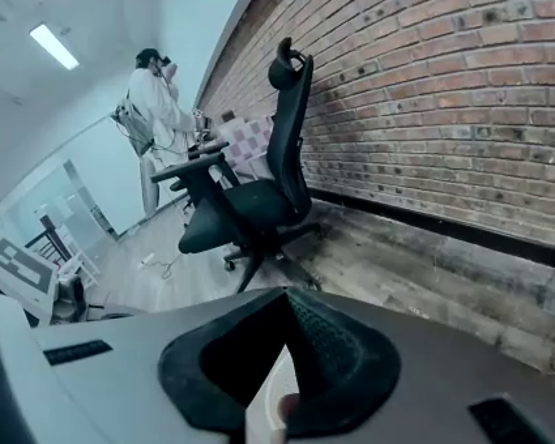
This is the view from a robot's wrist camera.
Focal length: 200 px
- Could you estimate how far the person is from the camera?
- 1046 mm
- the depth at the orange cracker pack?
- not visible
- Point to a black office chair.
- (256, 186)
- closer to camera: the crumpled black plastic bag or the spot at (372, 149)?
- not found
